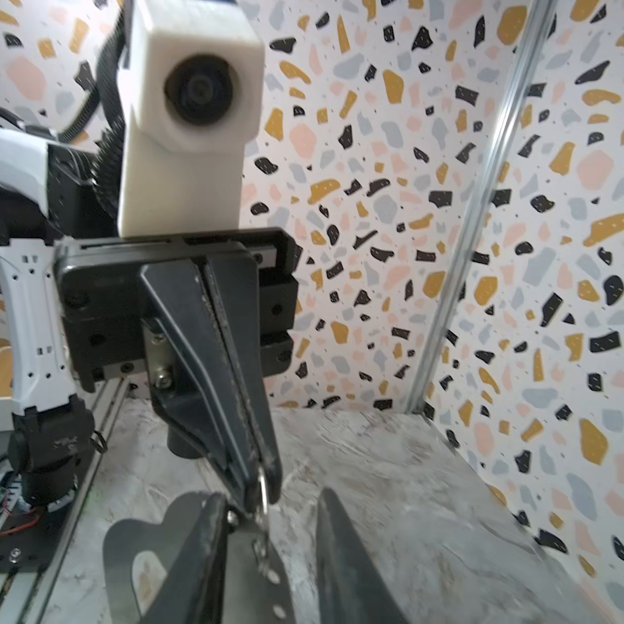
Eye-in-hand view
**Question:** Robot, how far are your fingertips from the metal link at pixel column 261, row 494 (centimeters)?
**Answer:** around 0.6 cm

